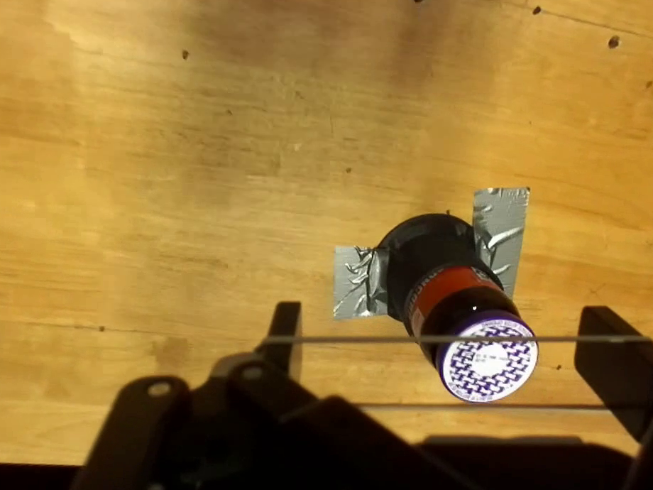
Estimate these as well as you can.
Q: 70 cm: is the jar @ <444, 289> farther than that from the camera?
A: No
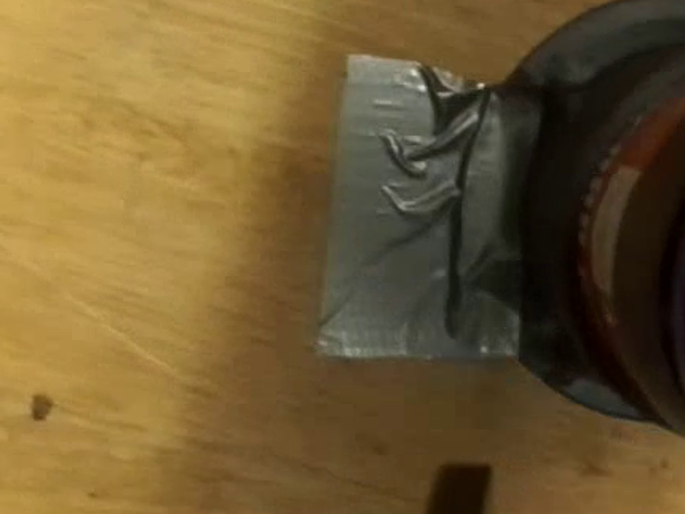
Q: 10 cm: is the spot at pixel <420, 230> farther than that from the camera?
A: Yes
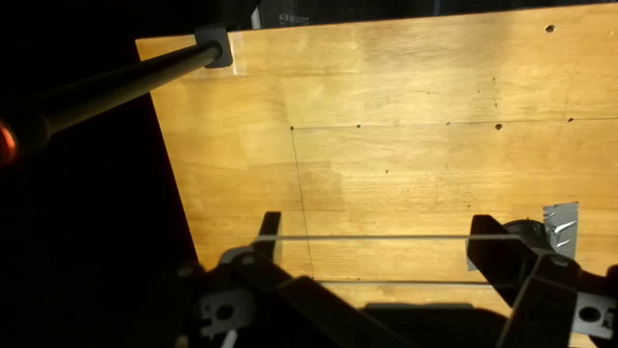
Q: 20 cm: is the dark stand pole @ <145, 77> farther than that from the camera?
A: Yes
